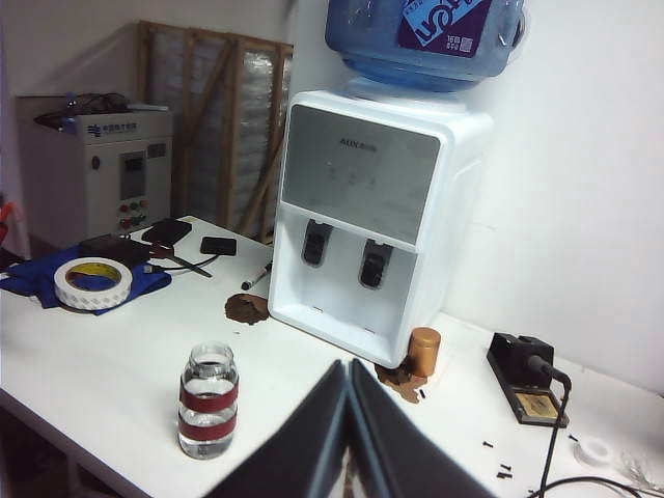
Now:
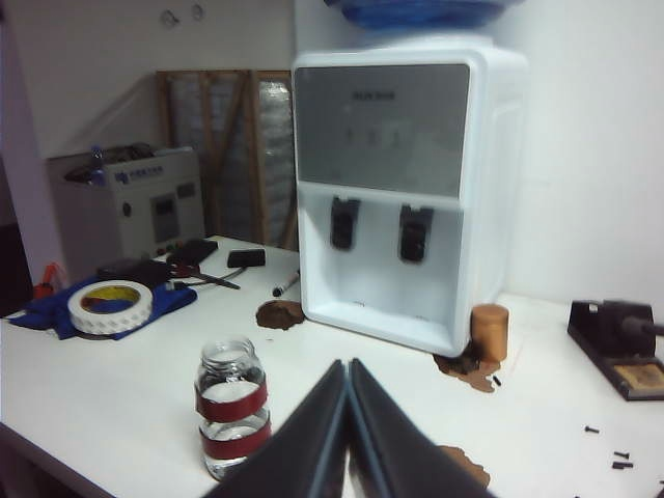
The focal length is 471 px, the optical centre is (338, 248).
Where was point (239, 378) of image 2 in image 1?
[219, 378]
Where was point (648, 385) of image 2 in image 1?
[539, 413]
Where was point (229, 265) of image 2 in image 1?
[202, 250]
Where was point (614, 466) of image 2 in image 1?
[498, 475]
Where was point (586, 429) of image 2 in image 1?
[484, 443]
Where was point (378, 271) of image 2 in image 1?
[339, 285]
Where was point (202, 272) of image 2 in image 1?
[177, 254]
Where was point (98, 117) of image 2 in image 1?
[74, 60]
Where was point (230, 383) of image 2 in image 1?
[211, 381]
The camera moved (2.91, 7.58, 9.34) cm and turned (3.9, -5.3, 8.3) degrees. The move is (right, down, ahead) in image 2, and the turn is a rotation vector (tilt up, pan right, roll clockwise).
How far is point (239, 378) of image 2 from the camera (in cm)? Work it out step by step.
In image 1: (219, 378)
Lens distortion: small
Corrected for the turn = (219, 378) rotated by (-3.9, 5.3, -8.3) degrees = (284, 423)
Disparity in x = 284 - 239 = 45 px
Pixels from centre = 284 - 338 = -54 px
Depth = (focal length * move right - pixels from centre * move ahead) / disparity = (471 * 2.91 - (-54) * 9.34) / 45 = (1370.61 - (-504.36)) / 45 = 1874.97 / 45 = 41.7 cm
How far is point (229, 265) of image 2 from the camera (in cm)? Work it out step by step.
In image 1: (202, 250)
Lens distortion: small
Corrected for the turn = (202, 250) rotated by (-3.9, 5.3, -8.3) degrees = (251, 298)
Disparity in y = 298 - 265 = 33 px
Pixels from centre = 298 - 248 = 50 px
Depth = (focal length * move down - pixels from centre * move ahead) / disparity = (471 * 7.58 - 50 * 9.34) / 33 = (3570.18 - 467) / 33 = 3103.18 / 33 = 94.0 cm
